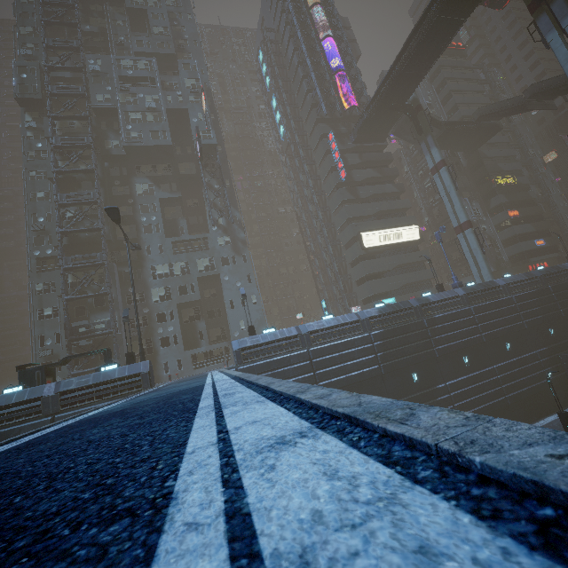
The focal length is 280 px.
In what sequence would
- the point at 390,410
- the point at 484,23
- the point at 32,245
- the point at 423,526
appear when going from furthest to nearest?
the point at 484,23, the point at 32,245, the point at 390,410, the point at 423,526

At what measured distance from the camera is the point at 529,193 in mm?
51000

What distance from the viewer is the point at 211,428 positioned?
2047mm

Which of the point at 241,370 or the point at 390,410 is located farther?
the point at 241,370

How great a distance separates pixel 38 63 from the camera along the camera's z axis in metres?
38.4

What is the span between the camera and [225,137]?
242 feet

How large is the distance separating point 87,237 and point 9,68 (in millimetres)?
78192

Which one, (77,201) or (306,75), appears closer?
(77,201)

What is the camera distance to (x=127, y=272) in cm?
3541

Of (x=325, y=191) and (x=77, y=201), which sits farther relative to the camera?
(x=325, y=191)

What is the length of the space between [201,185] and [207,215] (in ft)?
16.6

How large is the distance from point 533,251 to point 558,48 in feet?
107

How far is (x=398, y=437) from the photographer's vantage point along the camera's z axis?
1072 mm

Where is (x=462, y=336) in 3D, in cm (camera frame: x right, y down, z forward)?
(1739, 513, 2761)

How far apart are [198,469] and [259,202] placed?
239 feet

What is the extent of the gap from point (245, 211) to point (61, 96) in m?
38.3

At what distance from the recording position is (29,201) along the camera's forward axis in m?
34.8

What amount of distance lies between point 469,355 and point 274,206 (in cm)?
5372

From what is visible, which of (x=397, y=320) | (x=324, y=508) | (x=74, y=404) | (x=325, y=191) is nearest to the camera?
(x=324, y=508)

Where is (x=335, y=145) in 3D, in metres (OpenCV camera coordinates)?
(7.87, -21.06, 43.06)

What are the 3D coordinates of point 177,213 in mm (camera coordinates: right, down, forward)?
(-15298, -10093, 40625)

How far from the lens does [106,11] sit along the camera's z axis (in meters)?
45.2

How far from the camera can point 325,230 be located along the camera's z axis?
45625mm
